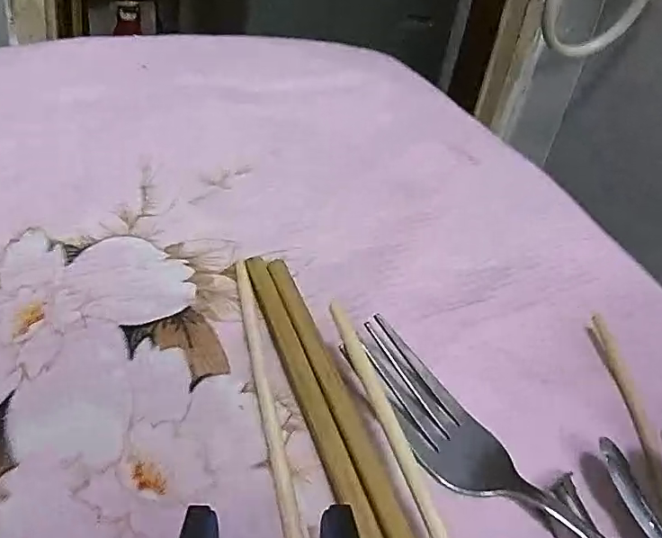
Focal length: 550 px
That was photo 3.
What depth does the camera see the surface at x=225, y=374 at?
Roughly 17 centimeters
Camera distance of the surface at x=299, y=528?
Roughly 13 centimeters
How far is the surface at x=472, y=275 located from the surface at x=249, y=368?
Roughly 10 centimeters
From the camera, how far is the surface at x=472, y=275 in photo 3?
Roughly 22 centimeters
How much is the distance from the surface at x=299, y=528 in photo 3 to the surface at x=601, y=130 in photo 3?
Roughly 90 centimeters
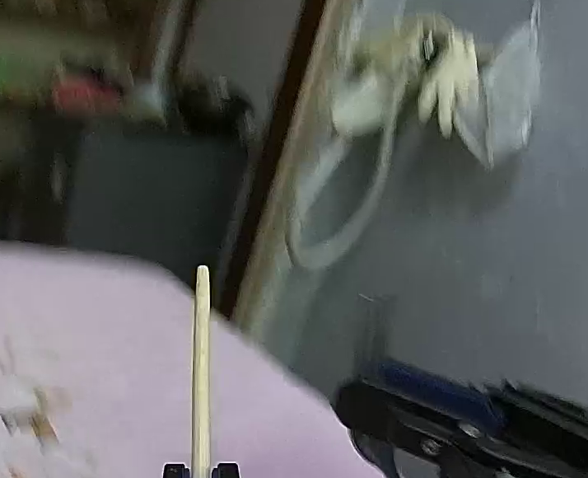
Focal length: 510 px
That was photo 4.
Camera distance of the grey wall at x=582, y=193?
Roughly 72 centimeters
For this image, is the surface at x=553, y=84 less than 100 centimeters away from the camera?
Yes
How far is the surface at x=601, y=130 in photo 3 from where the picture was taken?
Roughly 83 centimeters
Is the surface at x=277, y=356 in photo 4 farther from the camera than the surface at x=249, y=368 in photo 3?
Yes
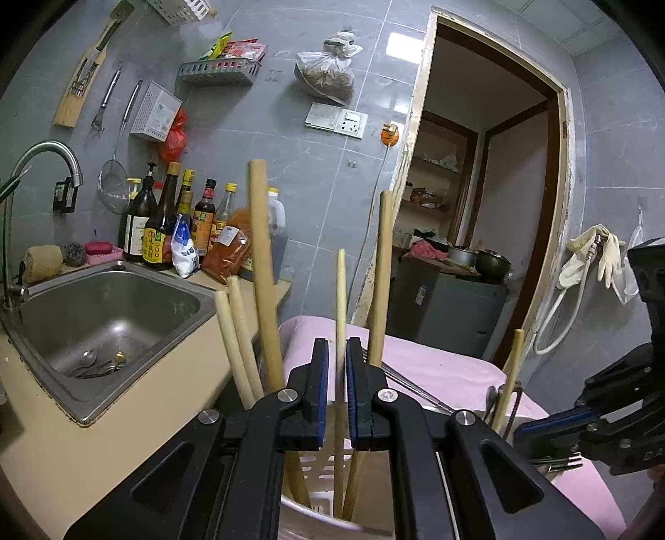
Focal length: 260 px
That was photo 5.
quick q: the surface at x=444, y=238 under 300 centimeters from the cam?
Yes
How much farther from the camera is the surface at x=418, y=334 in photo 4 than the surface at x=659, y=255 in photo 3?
16 centimeters
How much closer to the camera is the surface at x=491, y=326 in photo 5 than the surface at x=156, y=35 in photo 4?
72 centimeters
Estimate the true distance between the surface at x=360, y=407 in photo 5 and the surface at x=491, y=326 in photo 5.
Roughly 144 centimeters
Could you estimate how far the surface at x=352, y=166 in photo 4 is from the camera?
Roughly 108 centimeters
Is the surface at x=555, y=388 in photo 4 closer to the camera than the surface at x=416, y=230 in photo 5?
Yes
